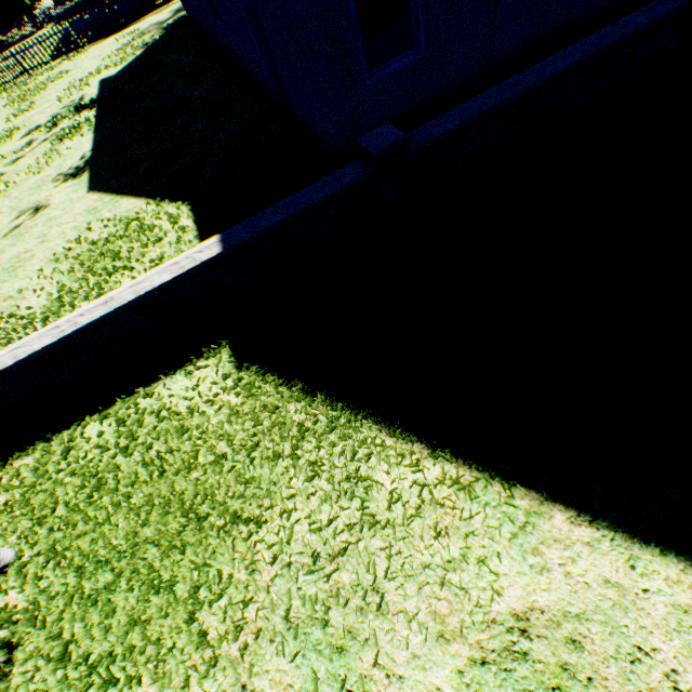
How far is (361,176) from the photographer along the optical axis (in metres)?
4.05

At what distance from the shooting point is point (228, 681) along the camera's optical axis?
96.3 inches

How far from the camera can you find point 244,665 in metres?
2.47

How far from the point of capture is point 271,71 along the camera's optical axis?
7262 millimetres

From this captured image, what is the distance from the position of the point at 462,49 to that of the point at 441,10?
0.68m

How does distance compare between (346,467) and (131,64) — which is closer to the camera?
(346,467)

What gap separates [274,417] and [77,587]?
223 centimetres

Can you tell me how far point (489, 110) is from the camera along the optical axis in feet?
13.5

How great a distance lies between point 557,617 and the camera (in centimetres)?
217

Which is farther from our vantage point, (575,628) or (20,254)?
(20,254)

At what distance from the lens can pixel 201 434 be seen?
11.8 ft

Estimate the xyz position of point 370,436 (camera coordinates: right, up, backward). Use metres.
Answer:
(0.22, -0.80, -3.08)

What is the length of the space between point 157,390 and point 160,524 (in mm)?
1584

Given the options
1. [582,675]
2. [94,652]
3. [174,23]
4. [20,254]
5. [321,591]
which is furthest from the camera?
[174,23]

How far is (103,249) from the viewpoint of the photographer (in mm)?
6414

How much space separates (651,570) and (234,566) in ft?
9.62

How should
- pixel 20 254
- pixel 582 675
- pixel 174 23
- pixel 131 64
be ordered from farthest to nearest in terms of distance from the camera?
1. pixel 174 23
2. pixel 131 64
3. pixel 20 254
4. pixel 582 675

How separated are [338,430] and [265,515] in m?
0.96

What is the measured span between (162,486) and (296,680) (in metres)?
1.97

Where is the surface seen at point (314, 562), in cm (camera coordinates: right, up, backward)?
(-25, -168, -268)

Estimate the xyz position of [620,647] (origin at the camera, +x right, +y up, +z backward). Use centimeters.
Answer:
(161, -176, -203)

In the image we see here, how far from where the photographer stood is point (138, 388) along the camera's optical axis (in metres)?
4.26

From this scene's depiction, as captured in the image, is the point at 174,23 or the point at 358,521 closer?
the point at 358,521
